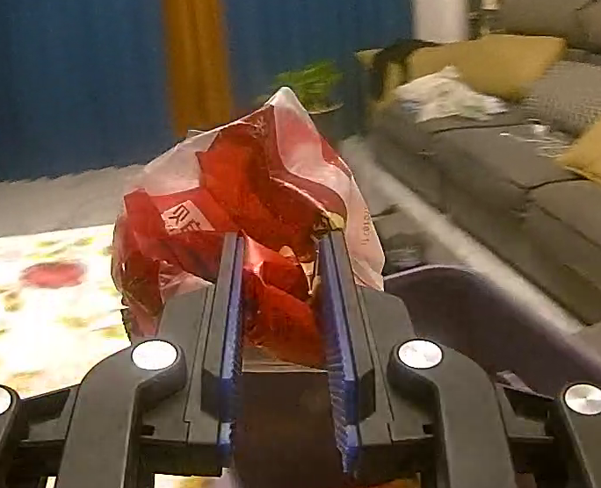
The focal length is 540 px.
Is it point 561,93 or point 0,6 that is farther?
point 0,6

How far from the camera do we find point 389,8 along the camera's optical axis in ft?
10.39

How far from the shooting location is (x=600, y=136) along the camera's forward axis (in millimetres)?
1546

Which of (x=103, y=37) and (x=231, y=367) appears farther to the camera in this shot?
(x=103, y=37)

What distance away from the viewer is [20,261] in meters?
0.57

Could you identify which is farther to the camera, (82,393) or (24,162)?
(24,162)

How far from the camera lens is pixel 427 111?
7.358ft

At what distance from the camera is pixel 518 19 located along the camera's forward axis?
2543 mm

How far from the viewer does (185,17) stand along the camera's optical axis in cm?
293.4

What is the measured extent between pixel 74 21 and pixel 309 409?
3.05m

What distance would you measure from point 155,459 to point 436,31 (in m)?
3.37

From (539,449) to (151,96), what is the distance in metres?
3.26

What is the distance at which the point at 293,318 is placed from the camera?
11.6cm

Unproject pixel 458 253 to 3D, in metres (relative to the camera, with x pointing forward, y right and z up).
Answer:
(1.940, 0.573, -0.048)

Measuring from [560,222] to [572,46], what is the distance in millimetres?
1246

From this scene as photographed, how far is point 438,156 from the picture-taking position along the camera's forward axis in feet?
6.82

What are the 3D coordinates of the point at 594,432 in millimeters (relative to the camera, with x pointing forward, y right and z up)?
(66, 41, -29)

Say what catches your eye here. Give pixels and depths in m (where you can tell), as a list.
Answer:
- bin (462, 294): 0.409 m
- red-and-clear bag (251, 197)
